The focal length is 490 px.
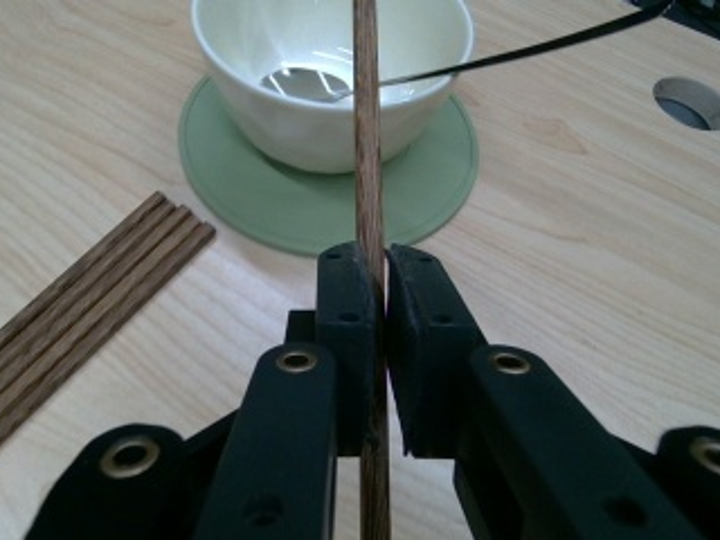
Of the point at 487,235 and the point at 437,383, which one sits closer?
the point at 437,383

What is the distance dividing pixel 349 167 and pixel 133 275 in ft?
0.35

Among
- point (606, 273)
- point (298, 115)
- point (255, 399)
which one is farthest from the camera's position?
point (606, 273)

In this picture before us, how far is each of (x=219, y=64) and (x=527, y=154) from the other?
177 mm

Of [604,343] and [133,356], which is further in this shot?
[604,343]

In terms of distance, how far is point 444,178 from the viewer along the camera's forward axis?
256 mm

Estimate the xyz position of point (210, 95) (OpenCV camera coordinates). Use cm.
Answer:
(-8.3, -9.7, 26.6)

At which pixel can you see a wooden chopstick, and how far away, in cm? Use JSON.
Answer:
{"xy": [367, 145], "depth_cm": 11.3}

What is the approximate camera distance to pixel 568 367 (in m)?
0.22

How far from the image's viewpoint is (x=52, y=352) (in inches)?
7.25

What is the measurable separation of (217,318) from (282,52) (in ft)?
0.49

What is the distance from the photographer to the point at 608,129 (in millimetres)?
299

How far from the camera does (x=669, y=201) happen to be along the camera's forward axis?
27.5 centimetres

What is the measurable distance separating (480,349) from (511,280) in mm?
166

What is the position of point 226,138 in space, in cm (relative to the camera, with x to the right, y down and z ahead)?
(-7.0, -6.8, 25.1)

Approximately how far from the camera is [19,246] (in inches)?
8.24

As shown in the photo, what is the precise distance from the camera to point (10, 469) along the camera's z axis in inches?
6.55

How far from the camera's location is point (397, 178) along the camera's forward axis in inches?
9.88
